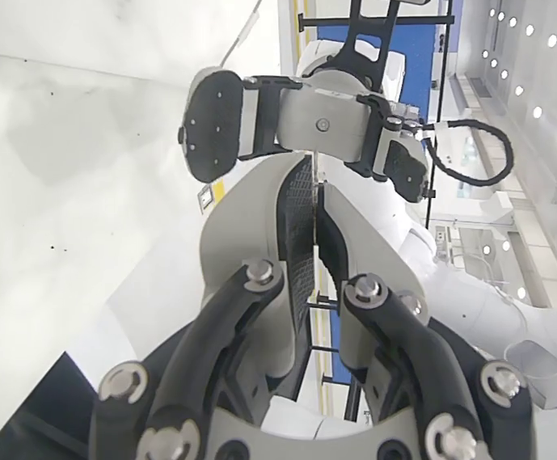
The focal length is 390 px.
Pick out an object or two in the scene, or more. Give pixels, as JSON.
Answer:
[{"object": "key", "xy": [314, 180]}]

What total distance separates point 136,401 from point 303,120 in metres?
0.189

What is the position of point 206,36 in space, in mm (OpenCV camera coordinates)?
(-81, -213, 418)

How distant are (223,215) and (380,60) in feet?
0.682

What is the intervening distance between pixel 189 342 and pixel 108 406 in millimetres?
17

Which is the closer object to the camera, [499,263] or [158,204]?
[158,204]

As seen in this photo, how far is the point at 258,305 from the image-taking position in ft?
0.300

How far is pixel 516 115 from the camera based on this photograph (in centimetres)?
568.7

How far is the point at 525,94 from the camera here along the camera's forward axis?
543.4 cm

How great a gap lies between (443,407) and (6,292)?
26.9 cm

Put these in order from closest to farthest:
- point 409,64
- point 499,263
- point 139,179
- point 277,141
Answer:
point 277,141 → point 139,179 → point 409,64 → point 499,263

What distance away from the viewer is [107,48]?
287 mm

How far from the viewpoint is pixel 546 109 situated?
5.046 meters

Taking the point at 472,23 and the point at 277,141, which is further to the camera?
the point at 472,23

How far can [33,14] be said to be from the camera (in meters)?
0.227

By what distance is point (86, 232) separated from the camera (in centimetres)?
31.0

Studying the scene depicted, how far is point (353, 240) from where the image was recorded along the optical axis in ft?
0.351

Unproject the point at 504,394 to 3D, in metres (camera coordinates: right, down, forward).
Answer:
(0.043, 0.031, 0.071)
